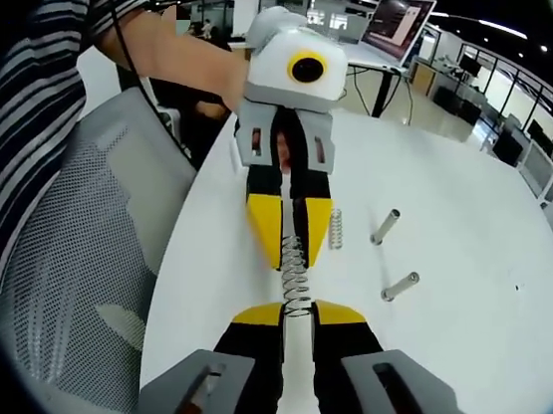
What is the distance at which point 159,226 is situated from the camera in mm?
252

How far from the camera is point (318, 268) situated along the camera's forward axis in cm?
22.4

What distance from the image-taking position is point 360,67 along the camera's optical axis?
40.7cm

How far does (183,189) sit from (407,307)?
1.122 ft

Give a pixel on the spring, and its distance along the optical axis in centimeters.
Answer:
(295, 275), 12.4 centimeters

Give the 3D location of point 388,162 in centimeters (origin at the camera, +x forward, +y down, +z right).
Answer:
(36.0, -8.7, 21.3)

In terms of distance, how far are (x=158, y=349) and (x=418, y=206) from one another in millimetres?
410

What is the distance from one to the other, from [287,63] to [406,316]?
0.270m

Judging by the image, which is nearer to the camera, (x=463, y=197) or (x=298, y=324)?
(x=298, y=324)

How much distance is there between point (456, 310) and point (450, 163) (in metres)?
0.390

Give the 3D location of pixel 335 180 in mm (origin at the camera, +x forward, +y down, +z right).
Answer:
(318, -42, 91)

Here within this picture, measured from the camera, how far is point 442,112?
2.999 meters

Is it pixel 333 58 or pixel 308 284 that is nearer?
pixel 333 58

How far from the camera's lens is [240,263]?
0.226 m

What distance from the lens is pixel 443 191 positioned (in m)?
0.320

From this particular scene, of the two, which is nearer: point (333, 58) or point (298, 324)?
point (333, 58)

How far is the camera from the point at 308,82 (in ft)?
0.440

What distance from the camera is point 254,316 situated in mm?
92

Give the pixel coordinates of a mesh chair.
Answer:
[95, 244]
